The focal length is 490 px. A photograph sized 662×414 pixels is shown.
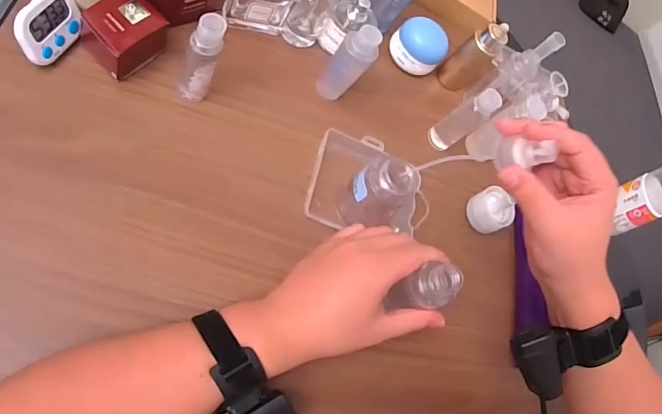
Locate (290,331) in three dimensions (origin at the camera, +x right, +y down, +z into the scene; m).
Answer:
(-0.029, 0.089, 0.339)

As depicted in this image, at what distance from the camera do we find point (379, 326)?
14.18 inches

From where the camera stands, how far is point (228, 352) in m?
0.317

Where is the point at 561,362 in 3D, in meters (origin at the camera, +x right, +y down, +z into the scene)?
(0.188, 0.132, 0.357)

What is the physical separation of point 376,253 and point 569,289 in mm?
151

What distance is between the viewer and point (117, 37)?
38.0cm

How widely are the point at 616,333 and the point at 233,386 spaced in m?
0.295

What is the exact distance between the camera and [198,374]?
0.307m

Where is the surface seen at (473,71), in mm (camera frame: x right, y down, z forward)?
(178, -168, 573)

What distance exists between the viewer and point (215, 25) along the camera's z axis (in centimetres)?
36.5

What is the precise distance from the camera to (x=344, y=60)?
17.88 inches

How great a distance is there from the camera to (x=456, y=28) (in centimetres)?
66.8

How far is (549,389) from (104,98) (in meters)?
0.470

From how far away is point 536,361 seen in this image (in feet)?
1.148

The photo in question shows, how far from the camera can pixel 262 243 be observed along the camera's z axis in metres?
0.423
